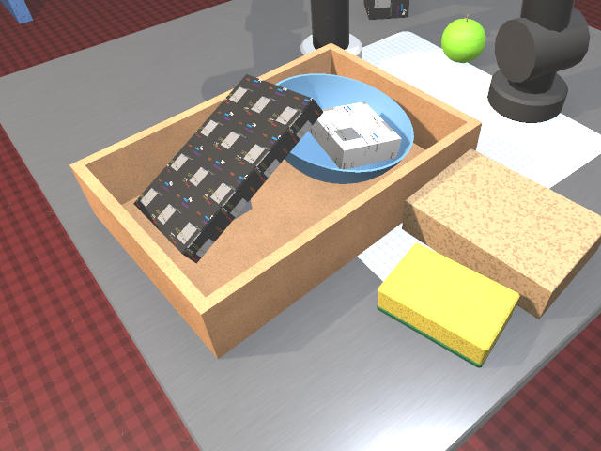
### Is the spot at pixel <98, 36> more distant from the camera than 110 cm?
Yes.

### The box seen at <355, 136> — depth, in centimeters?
57.7

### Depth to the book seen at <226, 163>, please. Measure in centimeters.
52.9

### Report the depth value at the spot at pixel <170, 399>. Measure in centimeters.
46.7

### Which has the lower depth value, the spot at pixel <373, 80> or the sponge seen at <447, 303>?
sponge seen at <447, 303>

